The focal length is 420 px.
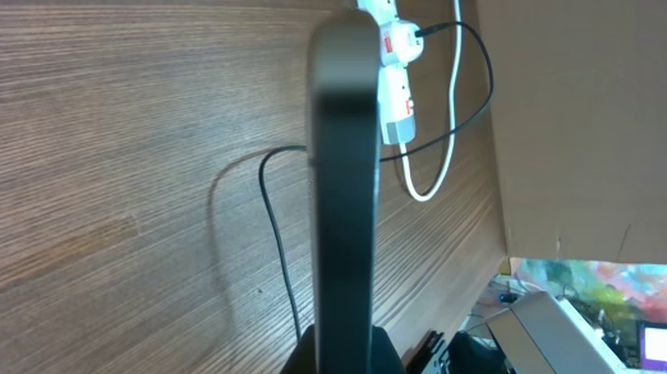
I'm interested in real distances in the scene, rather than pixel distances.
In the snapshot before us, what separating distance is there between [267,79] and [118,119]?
148 mm

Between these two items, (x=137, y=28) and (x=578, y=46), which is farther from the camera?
(x=578, y=46)

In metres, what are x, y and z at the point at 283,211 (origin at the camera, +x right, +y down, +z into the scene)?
(-0.050, 0.024, 0.413)

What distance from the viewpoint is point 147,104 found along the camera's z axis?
31.5 cm

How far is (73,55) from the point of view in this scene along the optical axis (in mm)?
279

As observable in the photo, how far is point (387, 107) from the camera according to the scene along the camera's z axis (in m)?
0.53

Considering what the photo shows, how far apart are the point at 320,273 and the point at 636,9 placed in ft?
2.69

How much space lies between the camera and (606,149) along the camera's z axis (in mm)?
736

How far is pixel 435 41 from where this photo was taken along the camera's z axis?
0.67 metres

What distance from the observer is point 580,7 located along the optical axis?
0.69 metres

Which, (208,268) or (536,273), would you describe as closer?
(208,268)

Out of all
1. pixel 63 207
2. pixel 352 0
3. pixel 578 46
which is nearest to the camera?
pixel 63 207

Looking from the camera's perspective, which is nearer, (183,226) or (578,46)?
(183,226)

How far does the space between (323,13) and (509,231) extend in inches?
26.20

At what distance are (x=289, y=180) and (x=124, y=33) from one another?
0.619 ft

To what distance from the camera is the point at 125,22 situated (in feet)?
1.00

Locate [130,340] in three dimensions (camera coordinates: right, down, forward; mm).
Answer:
(-146, 111, 299)

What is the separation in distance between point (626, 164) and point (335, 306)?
0.85 meters

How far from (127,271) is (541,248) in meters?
0.84

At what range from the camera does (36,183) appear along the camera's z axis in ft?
0.85

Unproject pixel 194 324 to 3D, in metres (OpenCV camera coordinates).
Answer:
(-0.113, 0.113, 0.338)

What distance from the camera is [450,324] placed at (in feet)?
2.29

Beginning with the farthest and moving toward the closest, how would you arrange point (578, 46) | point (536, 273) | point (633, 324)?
point (536, 273) > point (633, 324) > point (578, 46)
